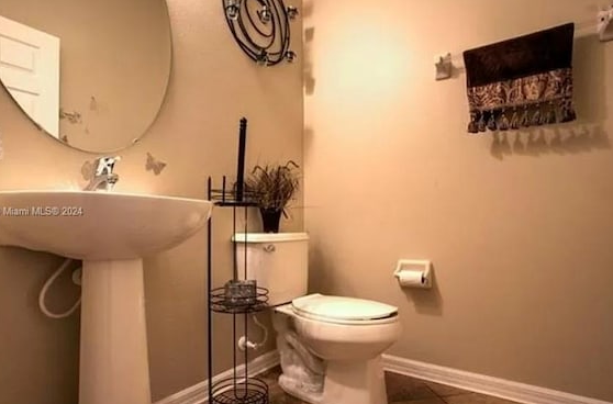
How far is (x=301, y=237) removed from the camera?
5.87ft

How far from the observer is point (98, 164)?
3.98 ft

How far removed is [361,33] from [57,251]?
173 centimetres

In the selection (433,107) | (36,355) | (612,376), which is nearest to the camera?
(36,355)

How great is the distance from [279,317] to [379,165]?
2.89 ft

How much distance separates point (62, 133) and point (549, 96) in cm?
167

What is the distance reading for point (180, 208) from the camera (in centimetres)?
109

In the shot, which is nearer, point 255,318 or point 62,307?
point 62,307

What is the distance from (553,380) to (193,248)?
4.89ft

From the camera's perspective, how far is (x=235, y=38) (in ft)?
5.92

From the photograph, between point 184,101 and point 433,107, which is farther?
point 433,107

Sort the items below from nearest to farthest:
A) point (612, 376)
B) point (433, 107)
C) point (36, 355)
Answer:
1. point (36, 355)
2. point (612, 376)
3. point (433, 107)

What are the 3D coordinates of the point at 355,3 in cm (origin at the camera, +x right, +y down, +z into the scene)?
(25, -103, 209)

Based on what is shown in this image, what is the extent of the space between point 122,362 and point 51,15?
1.05m

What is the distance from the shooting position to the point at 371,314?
4.66 feet

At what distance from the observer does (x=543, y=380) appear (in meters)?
1.56

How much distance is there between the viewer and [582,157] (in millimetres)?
1518

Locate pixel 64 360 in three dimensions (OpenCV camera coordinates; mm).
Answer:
(-725, 475, 1143)

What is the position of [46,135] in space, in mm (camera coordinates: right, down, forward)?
(-763, -194, 1135)

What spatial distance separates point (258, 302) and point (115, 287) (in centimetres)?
62

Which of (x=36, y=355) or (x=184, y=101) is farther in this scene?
(x=184, y=101)

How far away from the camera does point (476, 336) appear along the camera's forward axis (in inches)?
67.5

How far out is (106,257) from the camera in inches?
41.0
